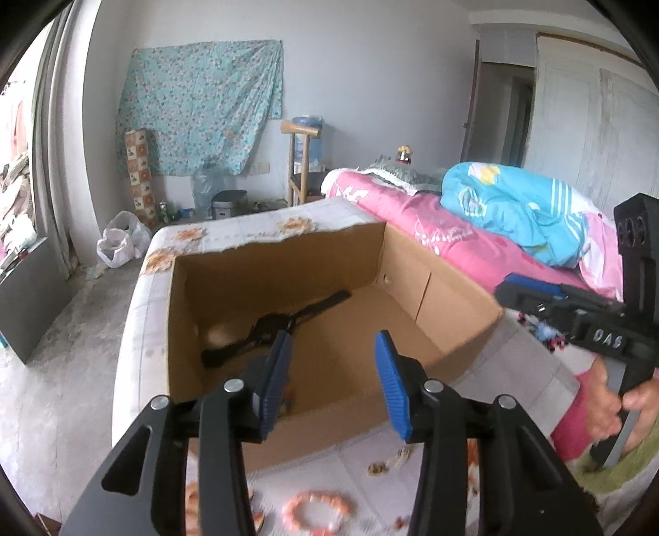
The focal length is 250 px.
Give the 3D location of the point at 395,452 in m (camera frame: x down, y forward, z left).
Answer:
(0.173, 0.203, -0.065)

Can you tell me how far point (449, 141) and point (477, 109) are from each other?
1.991 ft

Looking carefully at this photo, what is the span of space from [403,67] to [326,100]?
908mm

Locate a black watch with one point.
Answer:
(280, 326)

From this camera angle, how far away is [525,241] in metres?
0.55

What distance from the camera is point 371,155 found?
2.21 meters

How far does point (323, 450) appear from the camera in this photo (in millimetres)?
203

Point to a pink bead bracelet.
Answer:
[317,509]

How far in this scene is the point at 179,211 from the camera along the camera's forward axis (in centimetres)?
177.5

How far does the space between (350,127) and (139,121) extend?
71.55 inches

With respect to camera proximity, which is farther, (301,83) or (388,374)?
(301,83)

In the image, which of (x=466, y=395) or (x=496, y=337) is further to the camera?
(x=496, y=337)

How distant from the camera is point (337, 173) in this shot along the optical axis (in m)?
0.94

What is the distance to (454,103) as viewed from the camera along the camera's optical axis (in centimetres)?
211.9

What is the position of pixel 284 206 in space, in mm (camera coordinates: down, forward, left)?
(-593, 2039, 376)

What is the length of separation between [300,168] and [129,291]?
150.1 cm

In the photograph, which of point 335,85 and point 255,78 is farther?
point 335,85

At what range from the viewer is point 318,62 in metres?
1.53

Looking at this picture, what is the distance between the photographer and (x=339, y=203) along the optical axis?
73.4cm
